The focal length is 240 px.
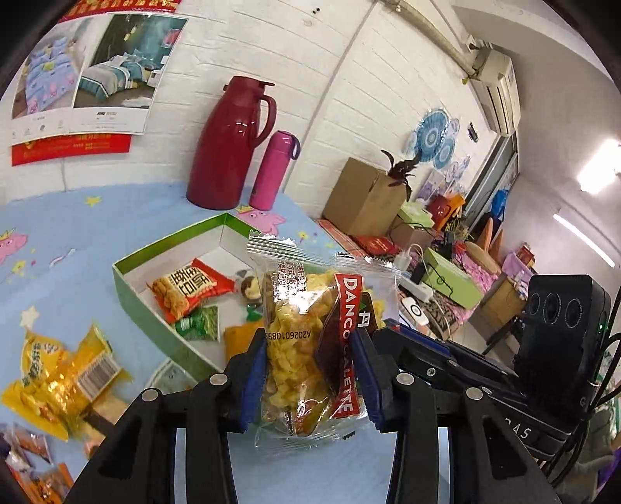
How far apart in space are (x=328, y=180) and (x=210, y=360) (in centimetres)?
73.8

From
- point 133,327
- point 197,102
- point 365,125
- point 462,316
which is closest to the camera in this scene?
point 133,327

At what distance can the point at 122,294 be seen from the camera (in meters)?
0.21

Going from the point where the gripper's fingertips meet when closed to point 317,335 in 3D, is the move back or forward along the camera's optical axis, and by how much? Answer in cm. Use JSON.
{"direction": "back", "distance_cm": 2.0}

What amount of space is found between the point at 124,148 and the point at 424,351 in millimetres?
620

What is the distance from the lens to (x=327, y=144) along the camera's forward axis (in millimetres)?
689

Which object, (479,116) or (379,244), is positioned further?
(479,116)

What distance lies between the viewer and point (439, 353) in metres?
0.11

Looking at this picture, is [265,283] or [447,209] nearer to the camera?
[265,283]

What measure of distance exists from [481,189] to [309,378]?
2.53 m

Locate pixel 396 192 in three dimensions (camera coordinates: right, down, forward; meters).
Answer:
(0.314, -0.300, 0.812)

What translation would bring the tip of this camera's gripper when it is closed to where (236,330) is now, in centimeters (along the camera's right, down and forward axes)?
(-8.3, 2.9, 12.3)

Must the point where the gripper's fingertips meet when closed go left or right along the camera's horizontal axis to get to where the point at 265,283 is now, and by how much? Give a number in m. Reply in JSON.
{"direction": "left", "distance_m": 0.022}

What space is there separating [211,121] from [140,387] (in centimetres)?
47.9

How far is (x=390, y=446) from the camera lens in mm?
232

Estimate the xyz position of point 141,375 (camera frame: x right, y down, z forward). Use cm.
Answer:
(-17.9, 10.8, 18.8)

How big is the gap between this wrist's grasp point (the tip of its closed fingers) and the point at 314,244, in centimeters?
41.8

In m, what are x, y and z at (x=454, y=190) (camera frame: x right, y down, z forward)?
(1.063, -0.614, 1.468)

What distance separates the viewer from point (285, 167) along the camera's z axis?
0.52 meters

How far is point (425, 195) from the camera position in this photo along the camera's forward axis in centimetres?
127.6

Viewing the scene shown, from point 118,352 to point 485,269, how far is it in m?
2.05

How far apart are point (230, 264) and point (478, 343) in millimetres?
2426

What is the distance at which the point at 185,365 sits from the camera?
19.9 cm

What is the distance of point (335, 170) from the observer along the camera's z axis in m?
0.79

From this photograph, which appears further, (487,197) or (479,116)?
(487,197)

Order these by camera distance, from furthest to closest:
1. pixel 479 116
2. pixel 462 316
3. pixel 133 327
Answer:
1. pixel 479 116
2. pixel 462 316
3. pixel 133 327

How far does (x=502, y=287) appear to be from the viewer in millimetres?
1918
